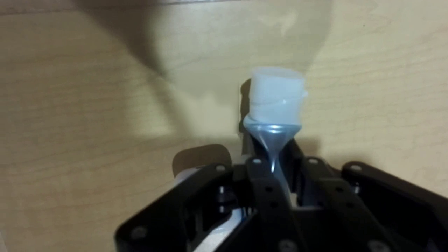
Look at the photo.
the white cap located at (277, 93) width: 3.3 cm
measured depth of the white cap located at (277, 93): 14.9 cm
